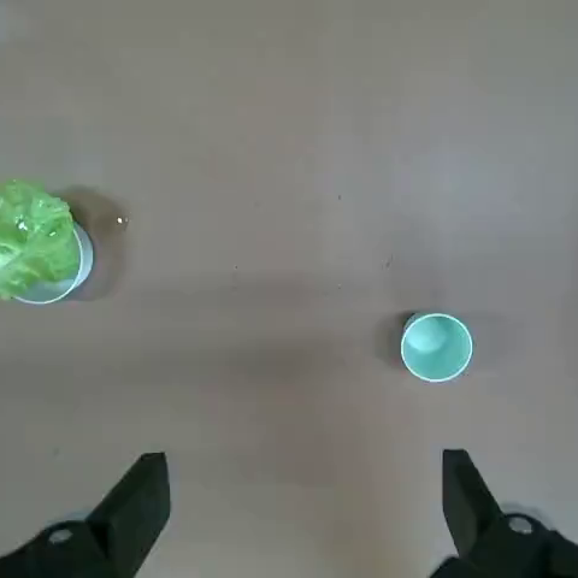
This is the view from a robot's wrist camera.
How far is the pale mint-green cylindrical cup from the end effector fingertips, in centimeters? Just the number.
Answer: 43.4
